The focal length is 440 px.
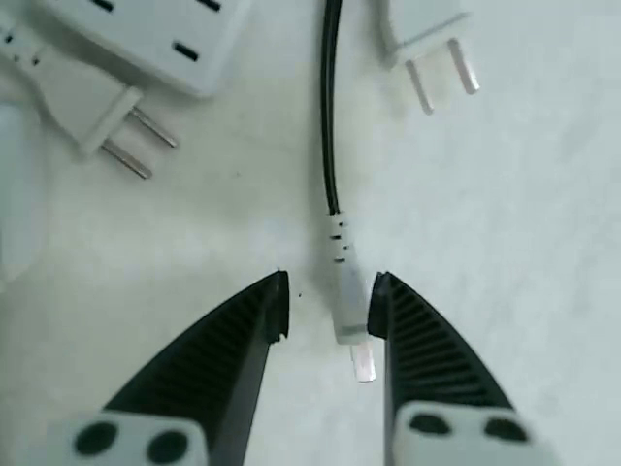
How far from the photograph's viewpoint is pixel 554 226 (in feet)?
0.48

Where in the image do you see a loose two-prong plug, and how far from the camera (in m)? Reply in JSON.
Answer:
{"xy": [346, 291], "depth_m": 0.145}

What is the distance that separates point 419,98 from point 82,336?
0.451 feet

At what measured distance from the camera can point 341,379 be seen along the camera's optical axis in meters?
0.16

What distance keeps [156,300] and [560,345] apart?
145 mm

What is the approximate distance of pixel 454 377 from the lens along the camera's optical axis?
0.09 metres

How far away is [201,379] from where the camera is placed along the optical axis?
0.09m

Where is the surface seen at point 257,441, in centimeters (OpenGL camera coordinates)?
(-2.4, -8.0, -17.0)

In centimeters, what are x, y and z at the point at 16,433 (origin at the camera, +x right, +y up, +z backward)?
(-11.5, -7.6, -16.5)

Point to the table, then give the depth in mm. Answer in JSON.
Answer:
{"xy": [505, 244], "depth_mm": 147}

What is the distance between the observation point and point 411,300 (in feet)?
0.39

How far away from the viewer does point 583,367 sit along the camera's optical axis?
0.539 ft

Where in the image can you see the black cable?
[331, 117]

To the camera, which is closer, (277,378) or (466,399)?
(466,399)

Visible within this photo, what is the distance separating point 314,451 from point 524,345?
9.0 centimetres

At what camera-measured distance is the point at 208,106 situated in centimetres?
13.0

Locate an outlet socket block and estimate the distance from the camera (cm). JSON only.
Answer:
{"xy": [161, 28], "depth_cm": 10.6}

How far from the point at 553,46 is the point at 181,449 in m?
0.14

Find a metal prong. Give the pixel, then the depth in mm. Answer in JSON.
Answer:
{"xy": [360, 366], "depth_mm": 152}

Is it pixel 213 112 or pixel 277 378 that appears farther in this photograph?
pixel 277 378

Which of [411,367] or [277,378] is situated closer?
[411,367]

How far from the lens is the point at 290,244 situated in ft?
0.47
